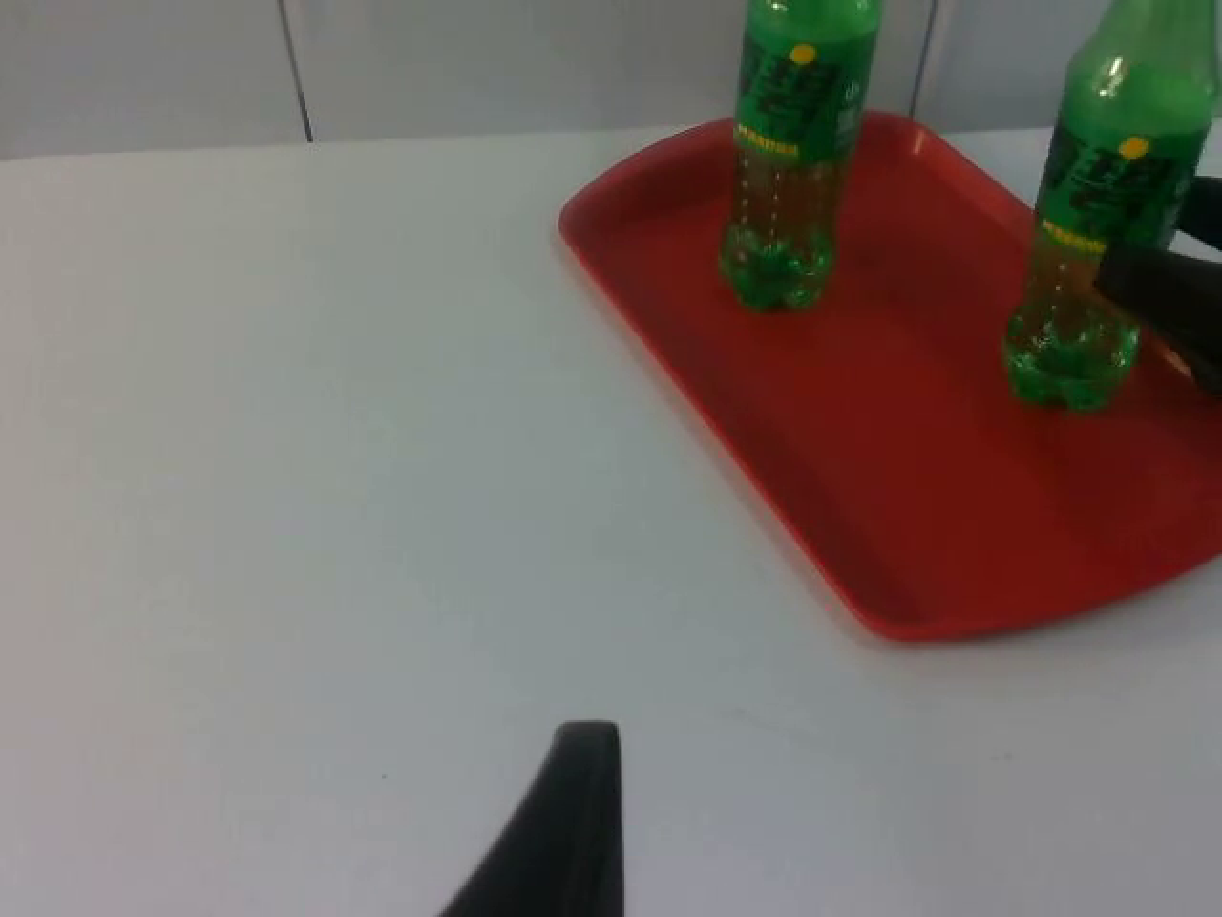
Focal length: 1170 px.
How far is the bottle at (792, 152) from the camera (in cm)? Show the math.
Real size ≈ 5.4 cm
Opposite edges: (736, 145), (848, 159)
Size in pixels = √((848 - 736)² + (159 - 145)²) = 113 px
Distance from the camera = focal length × real size / size in pixels = 1170 × 5.4 / 113 = 55.9 cm
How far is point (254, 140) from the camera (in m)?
0.737
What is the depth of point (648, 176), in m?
0.686
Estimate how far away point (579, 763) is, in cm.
10.5
